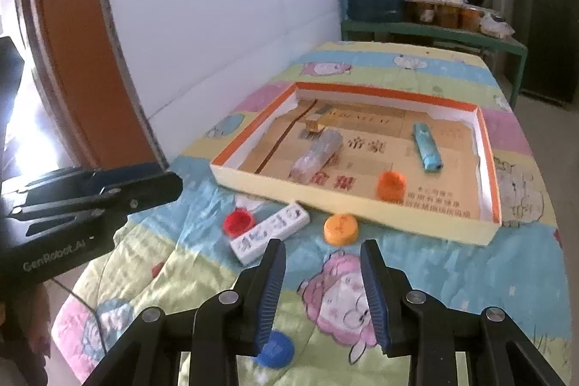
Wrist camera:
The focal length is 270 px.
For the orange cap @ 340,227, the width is 1.2 in.
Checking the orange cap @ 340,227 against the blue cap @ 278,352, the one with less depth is the blue cap.
